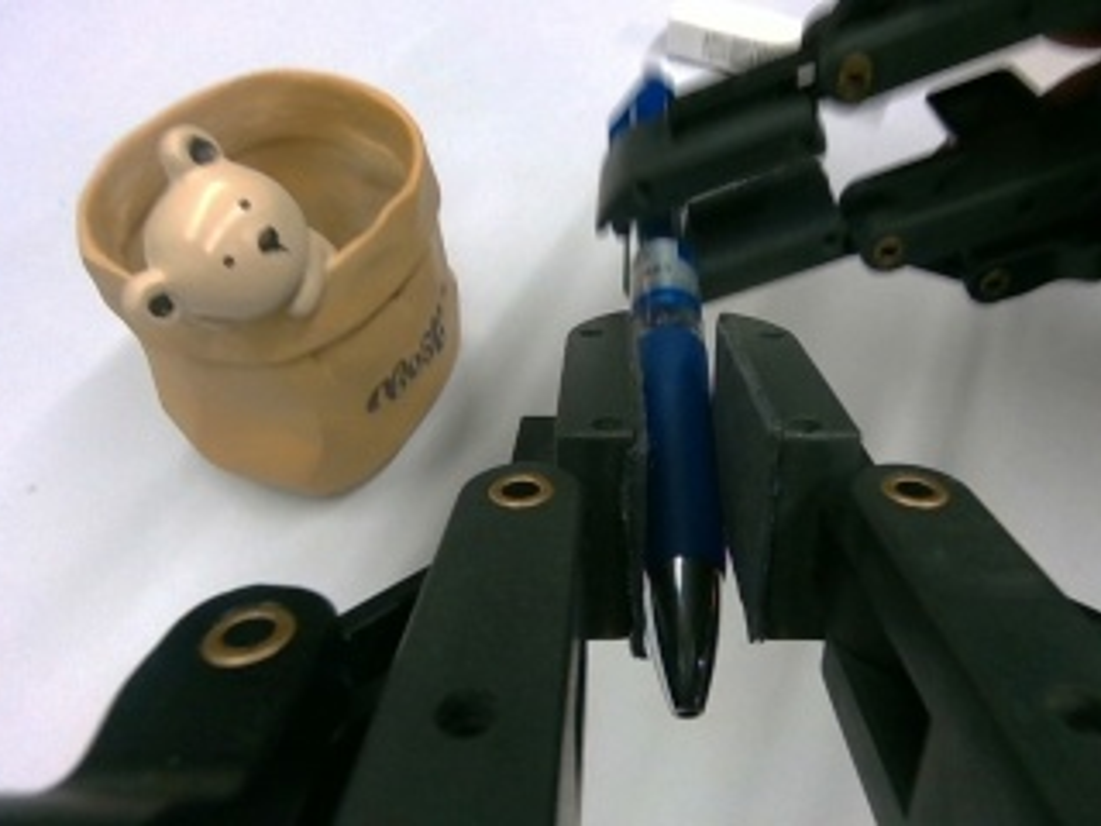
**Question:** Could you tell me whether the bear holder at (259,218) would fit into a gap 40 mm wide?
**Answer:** no

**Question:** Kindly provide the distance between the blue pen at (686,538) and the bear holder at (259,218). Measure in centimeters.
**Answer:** approx. 9.7 cm

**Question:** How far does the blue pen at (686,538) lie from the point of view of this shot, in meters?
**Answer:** approx. 0.085 m

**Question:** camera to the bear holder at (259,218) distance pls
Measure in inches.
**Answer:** approx. 5.1 in

